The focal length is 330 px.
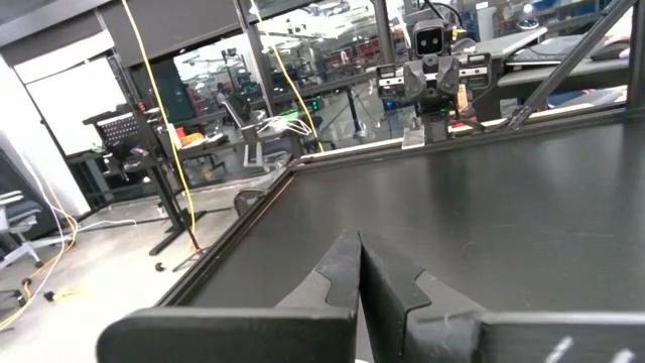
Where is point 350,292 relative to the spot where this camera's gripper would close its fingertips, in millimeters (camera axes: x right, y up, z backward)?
(-5, -2, 46)

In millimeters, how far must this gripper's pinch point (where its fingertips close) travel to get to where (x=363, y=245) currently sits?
19

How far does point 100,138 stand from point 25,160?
228.8cm

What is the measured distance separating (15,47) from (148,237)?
253.8 cm

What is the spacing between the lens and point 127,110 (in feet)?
7.265

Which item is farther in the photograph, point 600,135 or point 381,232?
point 600,135

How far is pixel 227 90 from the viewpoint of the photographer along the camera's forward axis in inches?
139.66

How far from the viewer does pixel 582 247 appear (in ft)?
1.106

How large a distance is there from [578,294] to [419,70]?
0.386 metres

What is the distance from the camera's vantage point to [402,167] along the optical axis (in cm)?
68.2

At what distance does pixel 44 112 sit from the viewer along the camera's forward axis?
3.723 m

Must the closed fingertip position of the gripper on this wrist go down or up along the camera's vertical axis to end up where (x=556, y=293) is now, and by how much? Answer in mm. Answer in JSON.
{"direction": "down", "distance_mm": 79}

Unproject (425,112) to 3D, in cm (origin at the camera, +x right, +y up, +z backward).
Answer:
(21.7, 15.7, -70.3)

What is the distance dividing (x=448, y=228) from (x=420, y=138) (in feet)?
1.224

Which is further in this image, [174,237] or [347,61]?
[347,61]

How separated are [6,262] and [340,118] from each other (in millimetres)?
3814

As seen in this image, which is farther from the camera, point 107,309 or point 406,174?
point 107,309

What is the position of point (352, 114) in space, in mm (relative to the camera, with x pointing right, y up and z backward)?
(276, 728, -3366)

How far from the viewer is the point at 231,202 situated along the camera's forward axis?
348.3 centimetres

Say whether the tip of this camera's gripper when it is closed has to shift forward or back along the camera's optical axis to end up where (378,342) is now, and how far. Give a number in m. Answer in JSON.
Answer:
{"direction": "back", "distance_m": 0.032}

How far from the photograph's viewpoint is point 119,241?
130.50 inches

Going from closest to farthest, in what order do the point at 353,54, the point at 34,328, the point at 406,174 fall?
the point at 406,174 → the point at 34,328 → the point at 353,54

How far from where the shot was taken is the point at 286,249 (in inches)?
19.35

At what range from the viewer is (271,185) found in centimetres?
75.3

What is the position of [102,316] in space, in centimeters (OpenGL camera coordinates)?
(-145.7, -85.5, -210.8)

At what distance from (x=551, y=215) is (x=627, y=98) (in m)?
0.421

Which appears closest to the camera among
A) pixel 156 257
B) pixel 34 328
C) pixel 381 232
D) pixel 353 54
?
pixel 381 232
